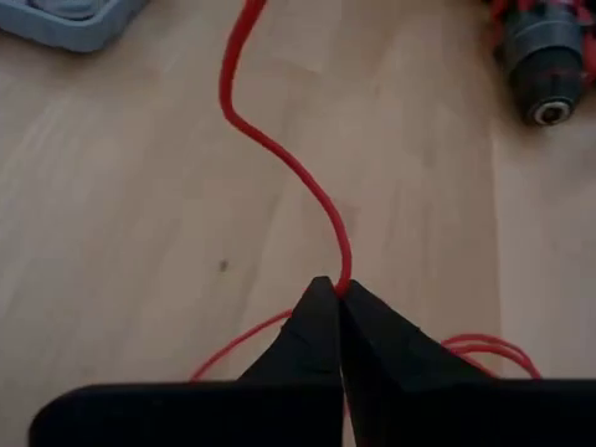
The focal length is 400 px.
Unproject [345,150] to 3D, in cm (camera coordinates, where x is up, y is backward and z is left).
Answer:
(4.4, -24.3, -2.9)

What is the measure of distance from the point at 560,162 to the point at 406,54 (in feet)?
0.46

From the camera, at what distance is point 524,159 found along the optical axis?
0.28 meters

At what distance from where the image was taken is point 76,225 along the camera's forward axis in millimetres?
181

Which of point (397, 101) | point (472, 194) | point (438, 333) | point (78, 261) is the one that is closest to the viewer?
point (78, 261)

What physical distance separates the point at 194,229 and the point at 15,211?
0.08 metres

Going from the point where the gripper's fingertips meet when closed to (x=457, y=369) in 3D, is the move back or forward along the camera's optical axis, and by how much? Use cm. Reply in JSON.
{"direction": "back", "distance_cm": 4.9}

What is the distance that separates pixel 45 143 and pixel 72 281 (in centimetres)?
7.6

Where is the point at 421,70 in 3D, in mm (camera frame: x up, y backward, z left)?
(117, -306, -95)

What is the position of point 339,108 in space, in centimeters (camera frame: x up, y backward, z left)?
(7.5, -26.1, -2.7)

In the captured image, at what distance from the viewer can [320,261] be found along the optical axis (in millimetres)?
201

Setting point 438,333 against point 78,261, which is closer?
point 78,261

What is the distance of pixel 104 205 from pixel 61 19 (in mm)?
109

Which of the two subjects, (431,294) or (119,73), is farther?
(119,73)

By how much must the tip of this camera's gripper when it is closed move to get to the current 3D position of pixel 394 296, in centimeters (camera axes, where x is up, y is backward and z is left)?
(-1.6, -9.1, -3.6)

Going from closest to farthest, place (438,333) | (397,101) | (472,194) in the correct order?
(438,333) → (472,194) → (397,101)

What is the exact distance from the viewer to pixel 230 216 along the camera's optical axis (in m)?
0.20

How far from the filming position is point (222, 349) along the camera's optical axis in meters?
0.17

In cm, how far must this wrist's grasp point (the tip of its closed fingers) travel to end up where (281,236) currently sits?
9.7

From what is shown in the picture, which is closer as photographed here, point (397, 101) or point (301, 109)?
point (301, 109)

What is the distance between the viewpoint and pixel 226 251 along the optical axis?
19.2 centimetres

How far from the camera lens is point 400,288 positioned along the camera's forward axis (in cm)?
20.4

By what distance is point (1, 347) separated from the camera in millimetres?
150

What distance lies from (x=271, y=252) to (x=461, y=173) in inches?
5.57

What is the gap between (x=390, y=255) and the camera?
21.2 cm

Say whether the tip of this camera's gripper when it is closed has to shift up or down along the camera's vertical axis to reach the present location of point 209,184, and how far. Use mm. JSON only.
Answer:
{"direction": "up", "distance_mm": 40}

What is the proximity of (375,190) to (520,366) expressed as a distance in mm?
118
